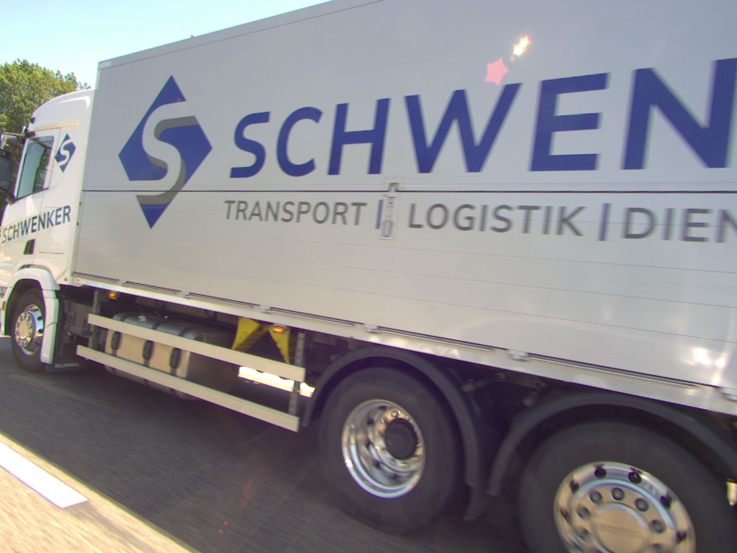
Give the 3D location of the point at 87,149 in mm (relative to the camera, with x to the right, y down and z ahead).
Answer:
(-3352, -1455, 5418)

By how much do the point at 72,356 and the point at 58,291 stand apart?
795 mm

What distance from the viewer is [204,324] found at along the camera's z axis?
4.64 meters

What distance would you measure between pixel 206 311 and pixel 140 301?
94cm

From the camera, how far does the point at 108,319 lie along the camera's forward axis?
4.60 m

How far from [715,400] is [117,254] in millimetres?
4846

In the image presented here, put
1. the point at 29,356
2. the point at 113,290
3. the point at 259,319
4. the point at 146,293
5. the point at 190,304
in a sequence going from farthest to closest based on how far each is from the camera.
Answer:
1. the point at 29,356
2. the point at 113,290
3. the point at 146,293
4. the point at 190,304
5. the point at 259,319

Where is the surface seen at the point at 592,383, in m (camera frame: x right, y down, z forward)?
(1.09, 0.51, 2.23)

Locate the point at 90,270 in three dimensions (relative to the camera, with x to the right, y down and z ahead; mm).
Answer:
(-2954, -54, 4790)

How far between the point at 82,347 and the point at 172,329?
4.06 ft

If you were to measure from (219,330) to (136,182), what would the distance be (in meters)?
1.64

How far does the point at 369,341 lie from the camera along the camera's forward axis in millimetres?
2978

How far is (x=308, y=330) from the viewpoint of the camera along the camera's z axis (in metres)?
3.24

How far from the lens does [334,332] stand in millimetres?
3134

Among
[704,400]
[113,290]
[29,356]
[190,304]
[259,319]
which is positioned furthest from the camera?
[29,356]

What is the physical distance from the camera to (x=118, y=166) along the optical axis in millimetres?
4678

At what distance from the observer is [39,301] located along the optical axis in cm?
551

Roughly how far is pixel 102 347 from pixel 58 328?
0.97 m

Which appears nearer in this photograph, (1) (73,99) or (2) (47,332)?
(2) (47,332)

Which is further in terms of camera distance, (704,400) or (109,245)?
(109,245)

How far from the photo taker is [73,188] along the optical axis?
5.22m

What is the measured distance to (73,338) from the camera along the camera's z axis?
15.6ft

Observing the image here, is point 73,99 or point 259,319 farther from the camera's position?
point 73,99
